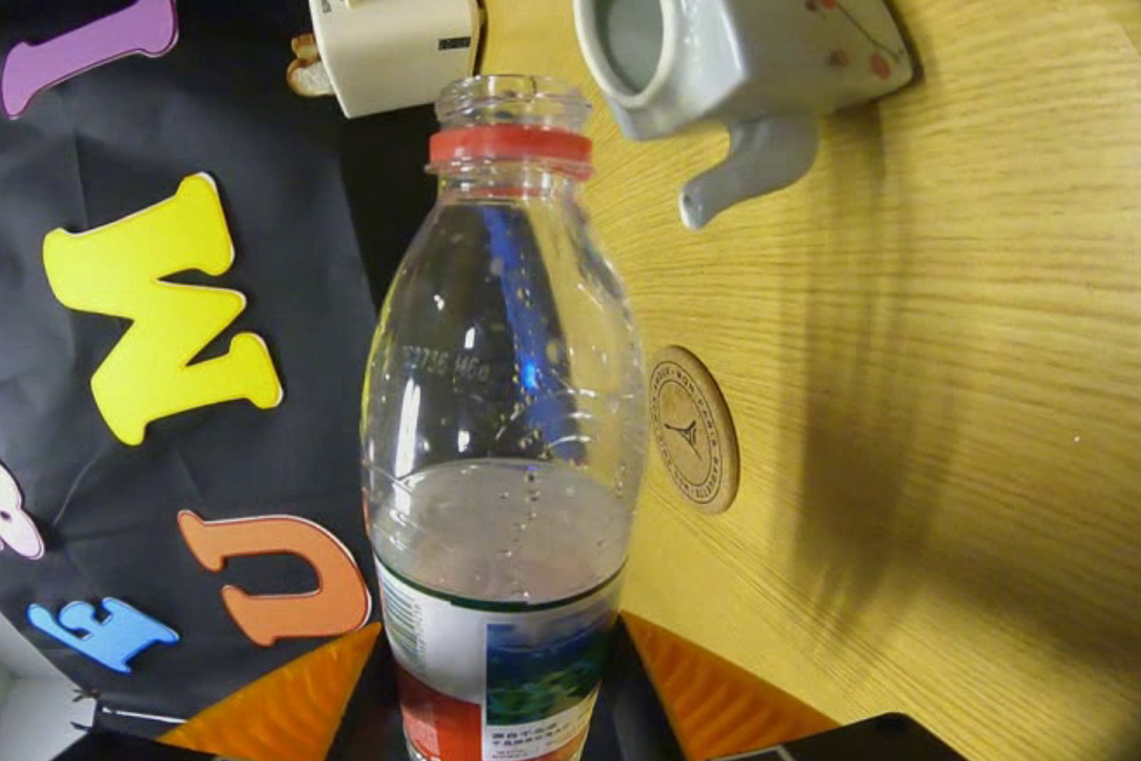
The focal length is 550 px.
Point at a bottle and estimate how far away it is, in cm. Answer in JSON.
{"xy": [504, 419], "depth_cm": 9.3}
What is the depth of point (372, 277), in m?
0.639
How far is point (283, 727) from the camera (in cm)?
8.5
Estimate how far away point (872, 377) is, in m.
0.156
